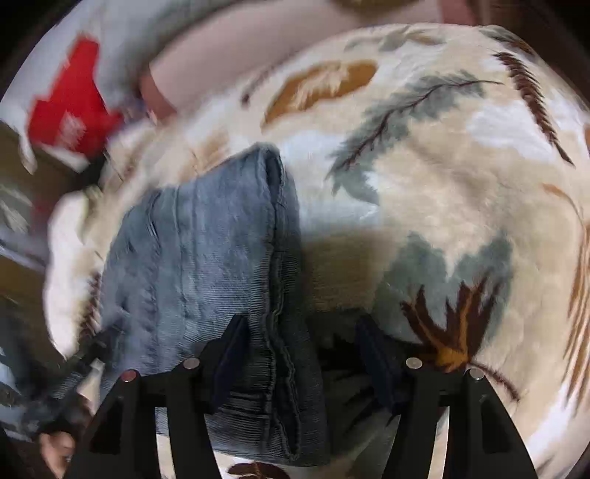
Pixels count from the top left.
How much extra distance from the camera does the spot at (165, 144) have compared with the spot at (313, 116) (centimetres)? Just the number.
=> 15.6
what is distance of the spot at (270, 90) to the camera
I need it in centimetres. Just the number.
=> 25.3
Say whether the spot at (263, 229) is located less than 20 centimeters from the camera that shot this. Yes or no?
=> Yes
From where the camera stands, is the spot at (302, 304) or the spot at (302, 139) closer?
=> spot at (302, 304)
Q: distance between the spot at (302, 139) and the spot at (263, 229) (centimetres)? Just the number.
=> 11.0
